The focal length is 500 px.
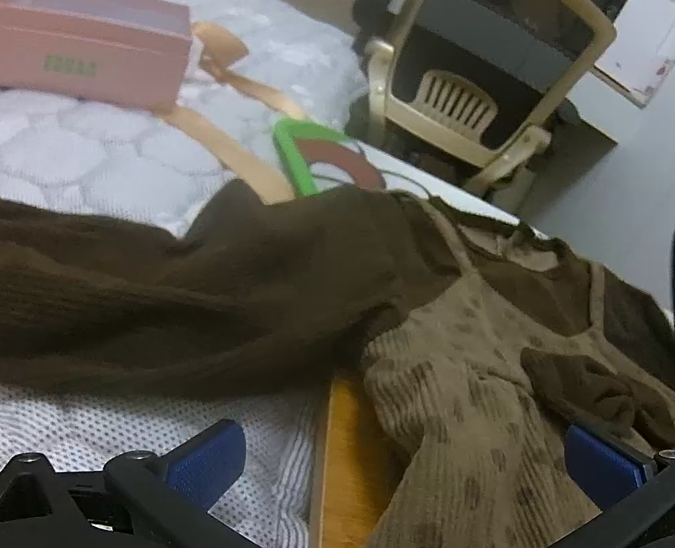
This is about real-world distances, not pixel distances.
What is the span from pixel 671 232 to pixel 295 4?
48.63 inches

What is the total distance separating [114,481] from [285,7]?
137.3 centimetres

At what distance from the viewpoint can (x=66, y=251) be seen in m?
0.208

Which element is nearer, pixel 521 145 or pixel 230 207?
pixel 230 207

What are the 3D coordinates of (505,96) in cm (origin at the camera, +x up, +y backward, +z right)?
(43.7, -111.1, 39.3)

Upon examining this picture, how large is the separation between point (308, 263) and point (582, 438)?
0.170 metres

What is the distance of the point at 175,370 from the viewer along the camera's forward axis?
0.181 m

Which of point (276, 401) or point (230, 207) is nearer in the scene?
point (276, 401)

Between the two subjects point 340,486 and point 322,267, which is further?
point 322,267

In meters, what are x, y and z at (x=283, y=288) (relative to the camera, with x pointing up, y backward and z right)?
(-0.007, -0.244, -0.026)

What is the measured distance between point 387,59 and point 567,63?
426 millimetres

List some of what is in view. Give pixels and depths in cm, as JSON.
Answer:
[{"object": "bed", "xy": [67, 155], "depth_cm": 29.0}]

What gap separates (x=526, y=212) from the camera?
6.525 ft

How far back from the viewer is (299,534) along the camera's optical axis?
17.1 centimetres

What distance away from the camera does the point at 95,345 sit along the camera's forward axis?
0.172 meters

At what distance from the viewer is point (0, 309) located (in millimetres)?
150

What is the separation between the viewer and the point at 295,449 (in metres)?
0.203

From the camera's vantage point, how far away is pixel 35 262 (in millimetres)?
171
